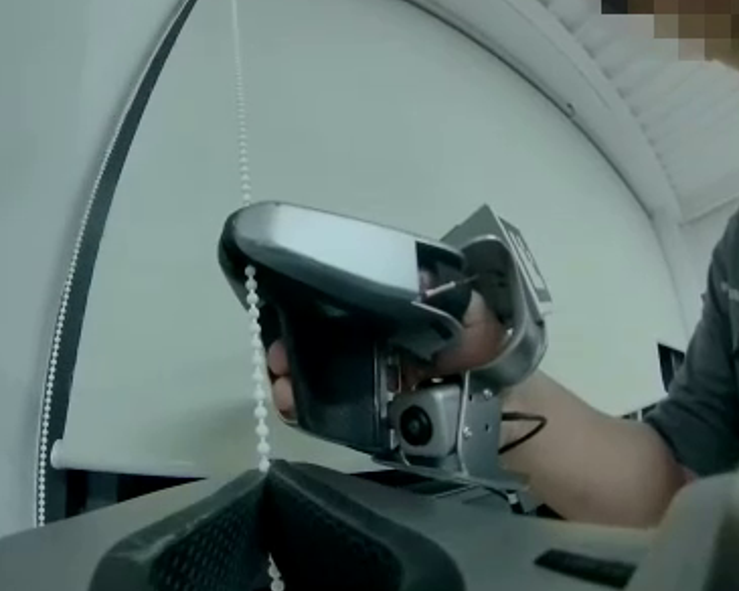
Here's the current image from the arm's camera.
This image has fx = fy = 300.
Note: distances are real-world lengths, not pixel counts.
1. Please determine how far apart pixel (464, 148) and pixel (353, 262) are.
Roughly 52.4 centimeters.
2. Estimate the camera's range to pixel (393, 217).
Roughly 37.9 centimeters.
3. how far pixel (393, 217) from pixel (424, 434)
Roughly 28.2 centimeters.
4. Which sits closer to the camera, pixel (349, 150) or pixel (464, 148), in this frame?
Pixel (349, 150).
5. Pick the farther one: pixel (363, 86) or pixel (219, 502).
Pixel (363, 86).
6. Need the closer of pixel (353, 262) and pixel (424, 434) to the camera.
Pixel (353, 262).
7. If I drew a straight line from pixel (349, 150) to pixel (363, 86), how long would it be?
Roughly 18.0 centimeters.
